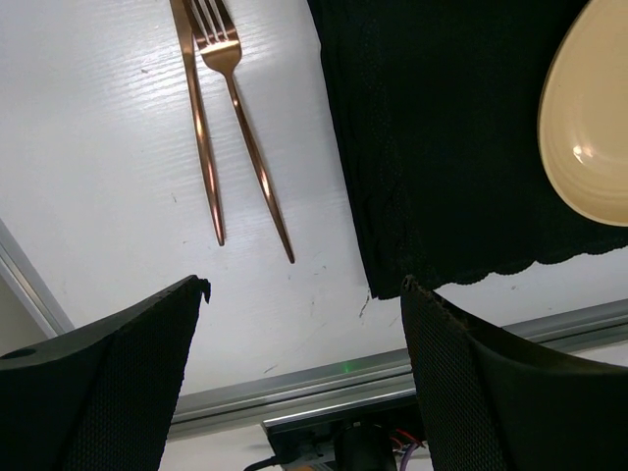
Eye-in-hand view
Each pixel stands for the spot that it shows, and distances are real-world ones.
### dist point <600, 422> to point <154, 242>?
0.31 meters

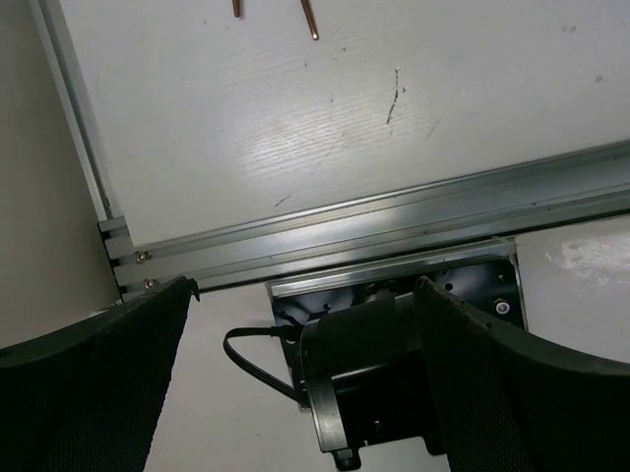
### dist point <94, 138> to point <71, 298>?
0.16 meters

